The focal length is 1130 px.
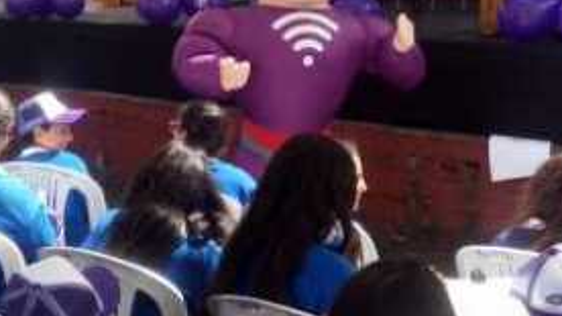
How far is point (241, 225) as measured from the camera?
278 centimetres

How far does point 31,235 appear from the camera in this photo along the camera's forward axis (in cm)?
340

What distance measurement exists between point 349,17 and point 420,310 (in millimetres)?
3386

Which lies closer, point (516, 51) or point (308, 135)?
point (308, 135)

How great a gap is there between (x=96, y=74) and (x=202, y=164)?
4.17 meters

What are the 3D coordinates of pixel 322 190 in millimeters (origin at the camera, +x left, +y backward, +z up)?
(-101, -2789, -79)

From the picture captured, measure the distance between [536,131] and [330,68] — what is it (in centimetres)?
114

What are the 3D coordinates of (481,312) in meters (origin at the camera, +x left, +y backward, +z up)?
(-0.43, -2.52, -0.33)

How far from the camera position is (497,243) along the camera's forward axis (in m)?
3.42

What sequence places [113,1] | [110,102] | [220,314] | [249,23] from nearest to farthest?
[220,314] → [249,23] → [110,102] → [113,1]

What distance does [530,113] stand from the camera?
5.47 metres

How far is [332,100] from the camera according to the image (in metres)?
5.07

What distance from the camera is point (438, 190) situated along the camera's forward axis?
5659 mm

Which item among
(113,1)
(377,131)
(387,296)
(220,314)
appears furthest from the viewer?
(113,1)

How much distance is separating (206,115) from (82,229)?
62 centimetres

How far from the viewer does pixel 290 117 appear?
196 inches

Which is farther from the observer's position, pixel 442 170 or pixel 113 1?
pixel 113 1

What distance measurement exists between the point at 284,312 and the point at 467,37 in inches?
143

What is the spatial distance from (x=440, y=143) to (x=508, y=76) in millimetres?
463

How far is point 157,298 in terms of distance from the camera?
9.14 ft

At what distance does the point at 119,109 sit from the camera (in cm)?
691

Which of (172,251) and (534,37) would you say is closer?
(172,251)

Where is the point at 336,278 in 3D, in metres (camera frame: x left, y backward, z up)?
(-0.13, -2.69, -0.28)
